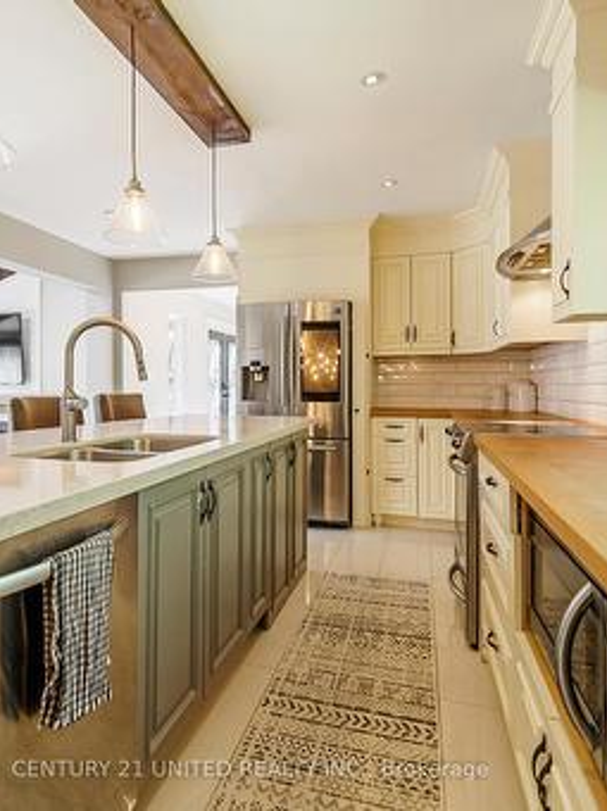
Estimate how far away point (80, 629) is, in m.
1.037
